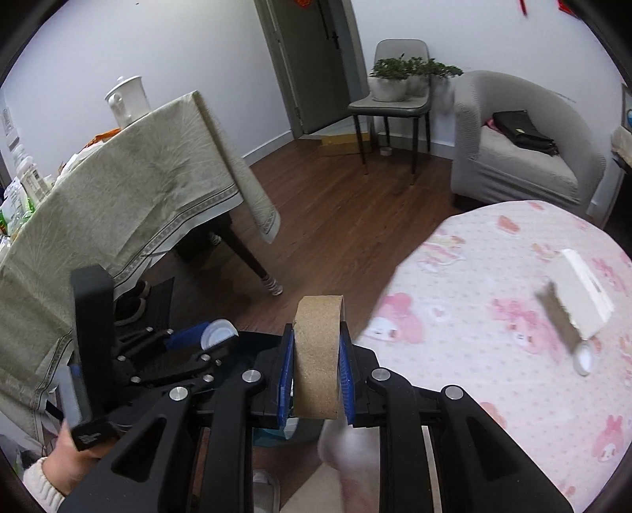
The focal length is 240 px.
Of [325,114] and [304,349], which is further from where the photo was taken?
[325,114]

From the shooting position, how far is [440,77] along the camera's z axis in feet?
3.085

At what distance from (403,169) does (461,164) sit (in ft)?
1.843

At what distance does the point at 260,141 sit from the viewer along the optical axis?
1870 mm

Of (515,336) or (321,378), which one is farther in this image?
(515,336)

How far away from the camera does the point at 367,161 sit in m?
1.483

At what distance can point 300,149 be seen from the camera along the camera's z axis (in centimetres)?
188.8

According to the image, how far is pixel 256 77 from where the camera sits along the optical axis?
151.9 cm

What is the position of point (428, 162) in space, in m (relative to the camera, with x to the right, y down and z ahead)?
(0.726, -0.672, 1.341)

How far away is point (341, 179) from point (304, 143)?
0.897m

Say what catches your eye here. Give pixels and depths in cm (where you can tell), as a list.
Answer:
- white box (581, 292)
- brown cardboard tape core (318, 355): 10.4 cm
- small white cap (584, 357)
- pink cartoon cloth (474, 276): 18.4 cm
- cup (219, 334)

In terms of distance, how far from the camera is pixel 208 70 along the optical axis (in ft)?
3.963

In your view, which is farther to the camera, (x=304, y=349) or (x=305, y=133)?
(x=305, y=133)

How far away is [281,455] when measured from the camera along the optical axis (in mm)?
511

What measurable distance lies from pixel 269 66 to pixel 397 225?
5.938ft

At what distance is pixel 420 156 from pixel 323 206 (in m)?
0.820

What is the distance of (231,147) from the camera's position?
465mm

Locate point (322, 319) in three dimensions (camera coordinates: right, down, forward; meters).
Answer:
(0.003, 0.025, 0.113)
